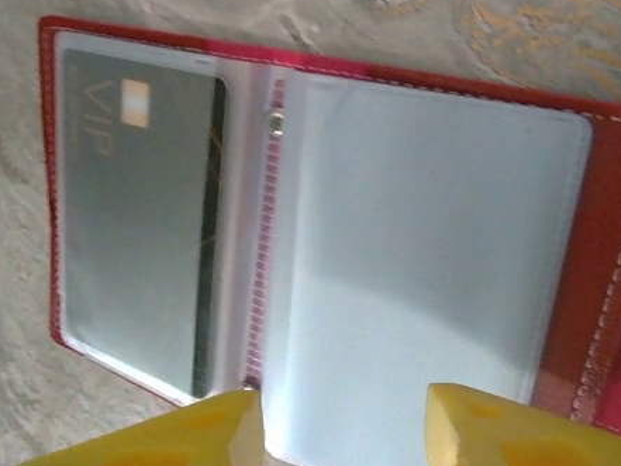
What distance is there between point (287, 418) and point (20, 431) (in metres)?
0.14

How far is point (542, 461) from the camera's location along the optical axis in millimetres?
72

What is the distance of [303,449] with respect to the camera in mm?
142

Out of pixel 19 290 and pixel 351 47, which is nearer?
pixel 351 47

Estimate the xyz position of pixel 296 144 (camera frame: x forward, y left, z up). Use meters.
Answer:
(0.127, 0.003, 0.021)

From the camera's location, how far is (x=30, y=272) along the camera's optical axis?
19.8 cm

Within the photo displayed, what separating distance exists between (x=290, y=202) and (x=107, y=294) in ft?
0.23

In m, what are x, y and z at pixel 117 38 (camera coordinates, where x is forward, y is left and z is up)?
(0.149, 0.052, 0.053)

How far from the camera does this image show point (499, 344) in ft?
0.36

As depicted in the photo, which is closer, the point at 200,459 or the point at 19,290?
the point at 200,459

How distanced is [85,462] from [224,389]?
86 millimetres

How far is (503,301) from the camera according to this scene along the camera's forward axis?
108mm

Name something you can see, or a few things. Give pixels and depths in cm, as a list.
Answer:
- dark VIP card (140, 233): 15.2 cm

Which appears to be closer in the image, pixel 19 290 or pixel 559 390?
pixel 559 390

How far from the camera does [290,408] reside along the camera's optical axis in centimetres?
14.2

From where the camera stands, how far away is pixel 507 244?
0.10 metres

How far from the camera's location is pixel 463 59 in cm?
10.4

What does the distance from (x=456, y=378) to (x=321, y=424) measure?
3.9 cm
